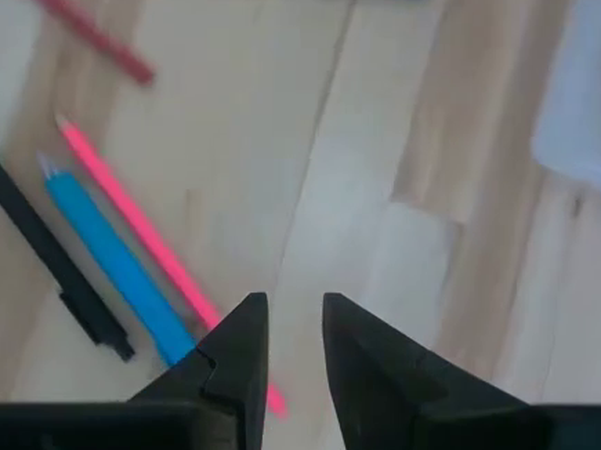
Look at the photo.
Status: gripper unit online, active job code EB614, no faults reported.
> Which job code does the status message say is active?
The active job code is EB614.
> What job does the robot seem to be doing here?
Probably picking up pens and pencils
> how far away is the surface at 176,348 from the black pen located at 17,218
[inches] Round it. Number only.
3
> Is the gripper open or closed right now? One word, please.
Open
> Compute the depth of the blue pen located at 116,269 in camera coordinates. [inches] Round it. Number only.
7
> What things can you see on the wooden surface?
Black pen, blue pen, pink pencil or stick, red stick, pale translucent object
